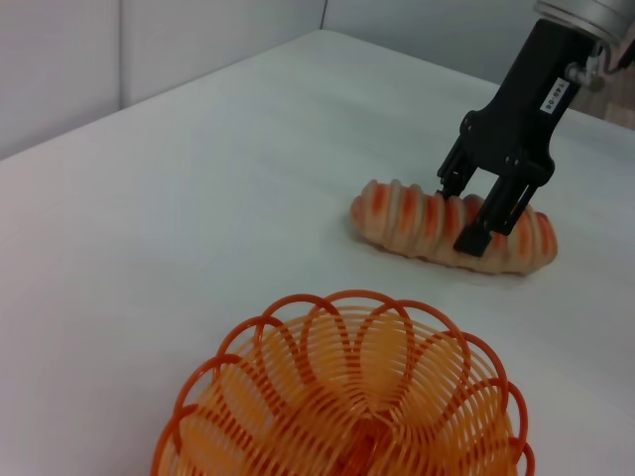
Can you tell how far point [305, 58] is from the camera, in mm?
About 690 mm.

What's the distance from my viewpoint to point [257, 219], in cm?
About 40.9 cm.

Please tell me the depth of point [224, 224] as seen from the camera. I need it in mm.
About 397 mm.

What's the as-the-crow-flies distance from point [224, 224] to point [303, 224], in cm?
About 5.4 cm.

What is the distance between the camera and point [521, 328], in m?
About 0.367 m.

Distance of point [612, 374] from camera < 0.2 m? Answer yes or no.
No.

